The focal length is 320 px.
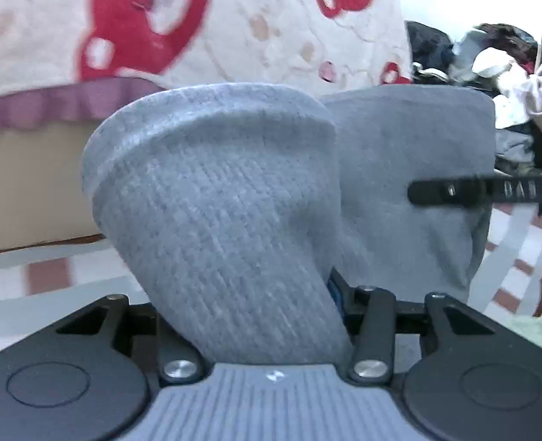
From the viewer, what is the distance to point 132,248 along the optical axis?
0.259 feet

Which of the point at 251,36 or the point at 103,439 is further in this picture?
the point at 251,36

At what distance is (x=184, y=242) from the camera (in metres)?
0.076

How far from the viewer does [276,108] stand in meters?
0.087

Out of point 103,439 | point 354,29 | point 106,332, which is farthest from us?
point 354,29

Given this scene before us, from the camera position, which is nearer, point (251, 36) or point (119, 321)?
point (119, 321)

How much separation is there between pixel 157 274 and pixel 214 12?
40.9 centimetres

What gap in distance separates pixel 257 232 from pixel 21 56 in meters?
0.389

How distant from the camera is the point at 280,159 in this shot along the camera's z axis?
0.087 meters

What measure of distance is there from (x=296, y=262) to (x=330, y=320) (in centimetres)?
1.8

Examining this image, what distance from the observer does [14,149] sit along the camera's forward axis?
306 mm

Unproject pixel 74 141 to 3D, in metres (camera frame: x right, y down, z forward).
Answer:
(-0.250, -0.098, 0.348)

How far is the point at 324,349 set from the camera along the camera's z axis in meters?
0.076

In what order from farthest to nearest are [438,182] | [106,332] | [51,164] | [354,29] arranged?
[354,29] → [51,164] → [438,182] → [106,332]

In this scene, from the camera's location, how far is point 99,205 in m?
0.081

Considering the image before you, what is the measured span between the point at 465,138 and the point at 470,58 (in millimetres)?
892

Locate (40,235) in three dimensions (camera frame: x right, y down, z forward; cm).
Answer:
(-32.2, 2.4, 36.9)

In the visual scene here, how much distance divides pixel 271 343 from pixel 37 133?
40.1 centimetres

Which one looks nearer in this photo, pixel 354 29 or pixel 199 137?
pixel 199 137

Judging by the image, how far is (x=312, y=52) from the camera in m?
0.465

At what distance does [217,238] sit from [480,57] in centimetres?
107.1

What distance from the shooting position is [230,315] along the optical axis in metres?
0.073

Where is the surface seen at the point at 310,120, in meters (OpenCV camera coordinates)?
(0.012, -0.030, 0.093)
